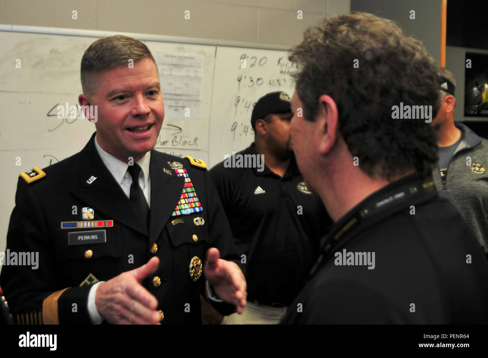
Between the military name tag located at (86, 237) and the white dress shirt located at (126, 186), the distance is 0.5 ft.
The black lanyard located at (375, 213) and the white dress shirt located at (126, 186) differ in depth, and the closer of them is the black lanyard.
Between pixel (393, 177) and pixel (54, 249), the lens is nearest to pixel (393, 177).
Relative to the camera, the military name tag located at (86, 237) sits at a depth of 4.6 ft.
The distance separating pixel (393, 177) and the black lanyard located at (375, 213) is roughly 0.3 ft.
